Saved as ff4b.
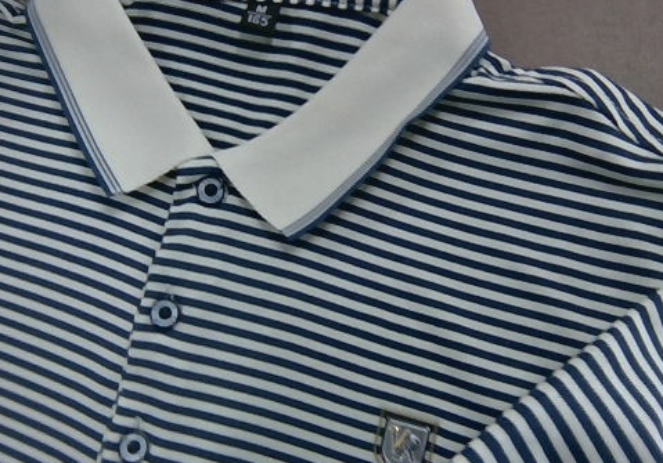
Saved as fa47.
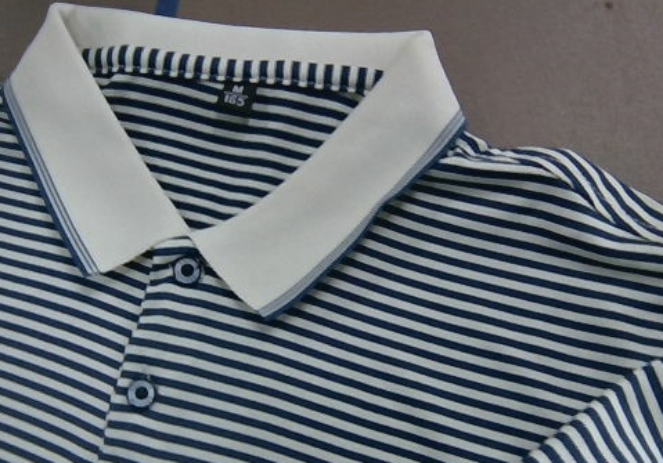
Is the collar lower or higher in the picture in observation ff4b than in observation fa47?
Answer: higher
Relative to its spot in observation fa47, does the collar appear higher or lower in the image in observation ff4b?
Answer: higher
